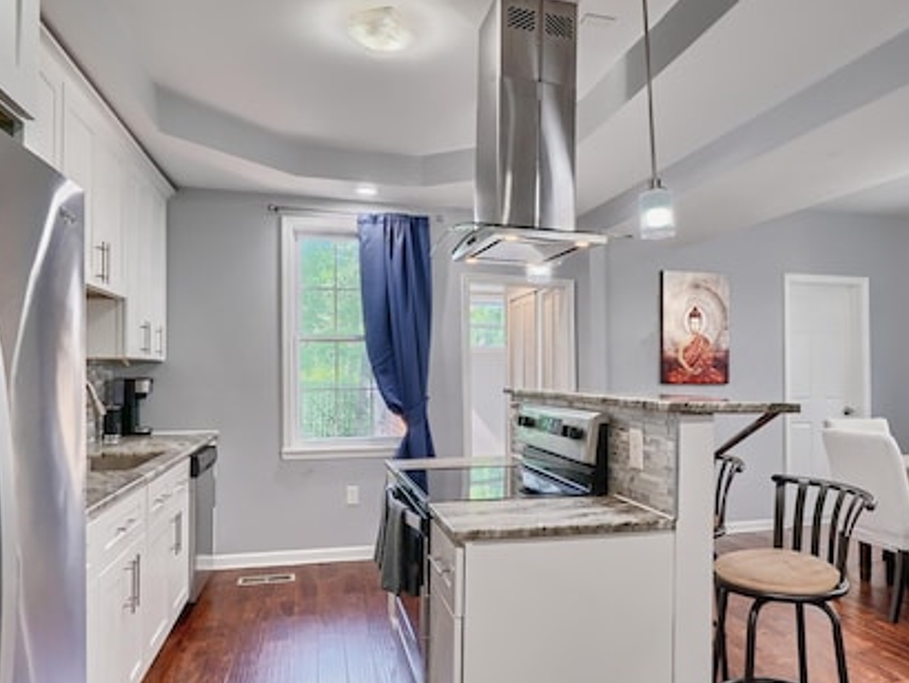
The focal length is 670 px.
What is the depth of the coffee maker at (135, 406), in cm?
403.5
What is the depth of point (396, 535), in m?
2.236
